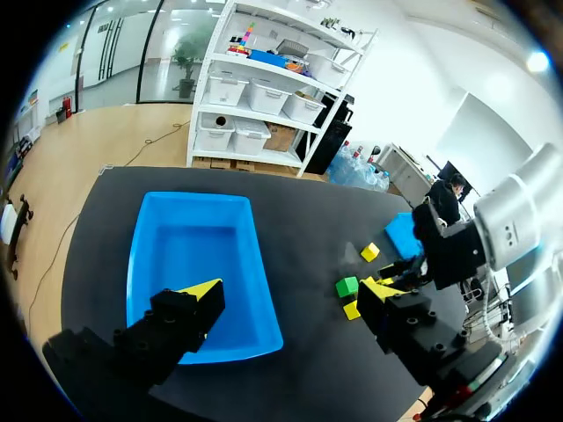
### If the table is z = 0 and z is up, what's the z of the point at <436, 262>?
Its height is 195 millimetres.

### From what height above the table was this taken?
The camera is at 273 millimetres.

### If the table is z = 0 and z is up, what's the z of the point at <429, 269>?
It's 183 millimetres up.

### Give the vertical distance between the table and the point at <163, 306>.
It's 186 millimetres up.

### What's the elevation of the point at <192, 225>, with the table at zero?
It's 0 millimetres up.

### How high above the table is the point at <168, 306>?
Its height is 187 millimetres.

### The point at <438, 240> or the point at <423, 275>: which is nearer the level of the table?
The point at <423, 275> is lower.

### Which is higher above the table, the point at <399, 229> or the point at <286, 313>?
The point at <399, 229> is higher.

